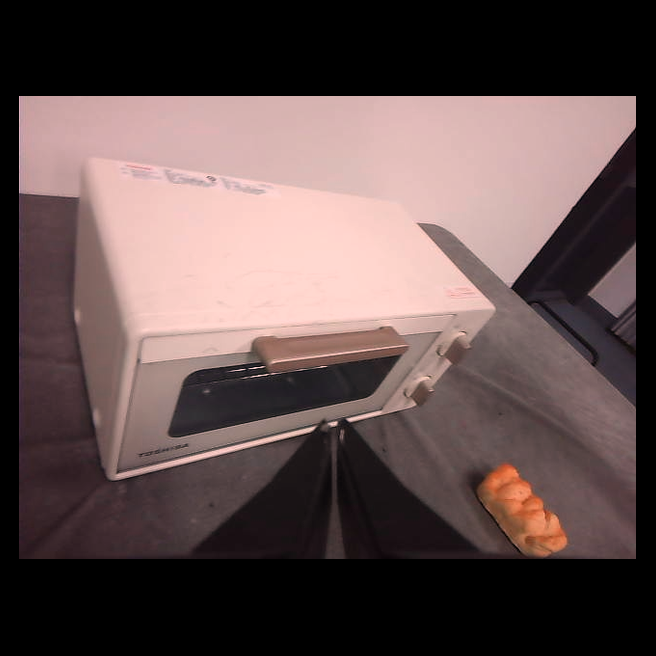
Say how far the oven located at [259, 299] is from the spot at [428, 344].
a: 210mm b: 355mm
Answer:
a
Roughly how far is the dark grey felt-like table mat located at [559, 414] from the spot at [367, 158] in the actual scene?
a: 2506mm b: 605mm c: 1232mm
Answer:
b
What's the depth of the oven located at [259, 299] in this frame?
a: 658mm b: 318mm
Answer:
b
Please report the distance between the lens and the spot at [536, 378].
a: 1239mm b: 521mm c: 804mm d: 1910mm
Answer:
c
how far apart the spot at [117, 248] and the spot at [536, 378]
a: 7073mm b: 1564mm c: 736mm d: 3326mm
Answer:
c
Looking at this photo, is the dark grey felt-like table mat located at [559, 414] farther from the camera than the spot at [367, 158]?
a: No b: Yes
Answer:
a
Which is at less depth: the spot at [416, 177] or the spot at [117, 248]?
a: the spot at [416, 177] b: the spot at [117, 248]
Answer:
b
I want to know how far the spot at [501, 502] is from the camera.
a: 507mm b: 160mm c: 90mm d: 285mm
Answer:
a
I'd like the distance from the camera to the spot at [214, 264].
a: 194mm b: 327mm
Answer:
b
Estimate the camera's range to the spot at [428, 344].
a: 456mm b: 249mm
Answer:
a
